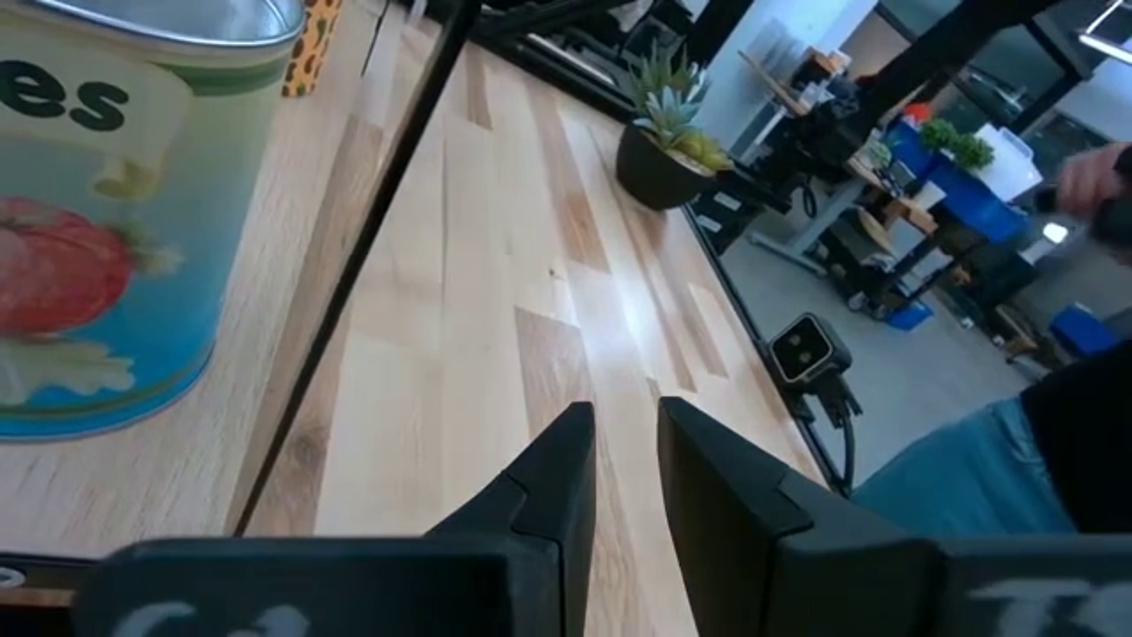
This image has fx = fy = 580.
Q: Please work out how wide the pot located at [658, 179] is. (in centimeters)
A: 5.3
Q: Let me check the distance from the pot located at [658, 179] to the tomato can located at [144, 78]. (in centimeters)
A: 50.0
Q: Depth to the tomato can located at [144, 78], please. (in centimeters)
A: 8.3
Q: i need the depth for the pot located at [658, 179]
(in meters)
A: 0.549
